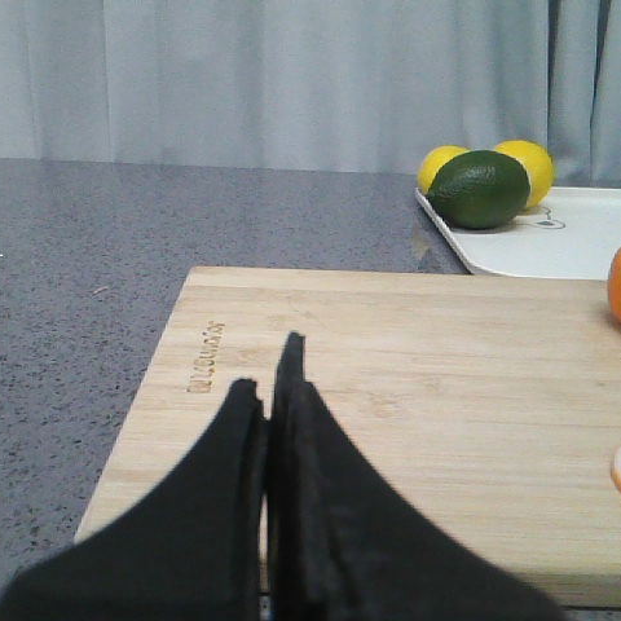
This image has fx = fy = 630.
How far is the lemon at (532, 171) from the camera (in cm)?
60.0
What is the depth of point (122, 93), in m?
0.736
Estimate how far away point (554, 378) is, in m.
0.290
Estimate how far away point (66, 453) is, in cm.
25.4
